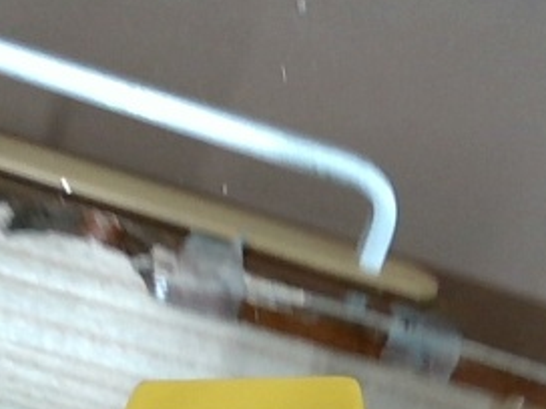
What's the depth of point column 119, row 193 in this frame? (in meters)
0.230 meters

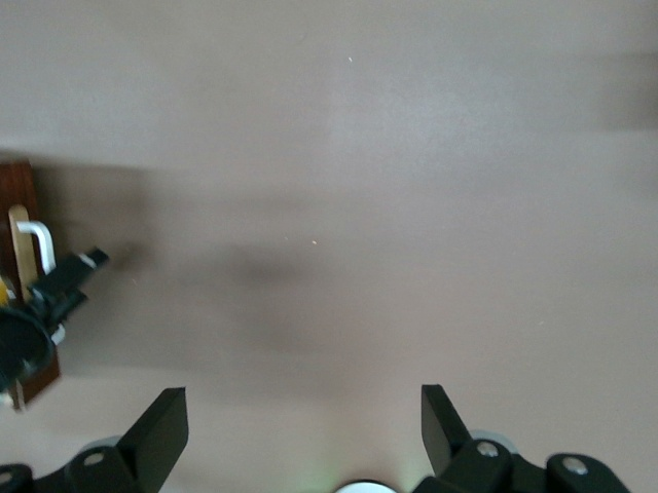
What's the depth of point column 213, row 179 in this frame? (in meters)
0.623 meters

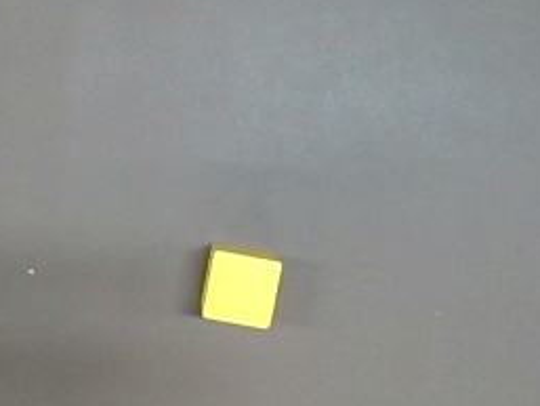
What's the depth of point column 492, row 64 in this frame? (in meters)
0.626 meters

